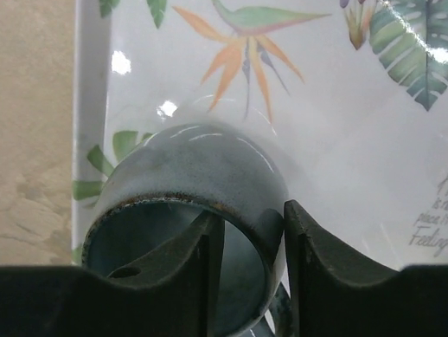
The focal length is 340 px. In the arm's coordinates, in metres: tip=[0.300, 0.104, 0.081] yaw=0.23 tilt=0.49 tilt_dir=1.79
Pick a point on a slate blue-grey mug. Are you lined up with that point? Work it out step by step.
Slate blue-grey mug: pixel (192, 169)
Going straight down, the gripper lands at: (253, 206)
Gap right in the picture: about -0.025 m
Gap up in the picture: about 0.020 m
Picture right, in the arm's axes = (cos(yaw), sin(yaw)) = (cos(0.23), sin(0.23)) = (0.974, 0.228)
Picture up, in the arm's axes = (-sin(yaw), cos(yaw)) = (-0.228, 0.974)
Move = gap right * picture right + gap up * picture up = -0.025 * (0.974, 0.228) + 0.020 * (-0.228, 0.974) = (-0.029, 0.014) m
Goal = tip + move = (0.300, 0.104) + (-0.029, 0.014) = (0.271, 0.118) m
Distance to move = sqrt((-0.029)^2 + 0.014^2) = 0.032 m
Lined up (within 0.02 m)? 0.032 >= 0.02, so no
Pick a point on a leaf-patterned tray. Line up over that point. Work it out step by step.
Leaf-patterned tray: pixel (373, 70)
Going straight down, the gripper lands at: (253, 206)
Gap right in the picture: about 0.065 m
Gap up in the picture: about 0.049 m
Picture right, in the arm's axes = (cos(yaw), sin(yaw)) = (cos(0.23), sin(0.23)) = (0.974, 0.228)
Picture up, in the arm's axes = (-sin(yaw), cos(yaw)) = (-0.228, 0.974)
Move = gap right * picture right + gap up * picture up = 0.065 * (0.974, 0.228) + 0.049 * (-0.228, 0.974) = (0.052, 0.063) m
Goal = tip + move = (0.300, 0.104) + (0.052, 0.063) = (0.352, 0.167) m
Distance to move = sqrt(0.052^2 + 0.063^2) = 0.082 m
Lined up to begin with (within 0.02 m)? 0.082 >= 0.02, so no
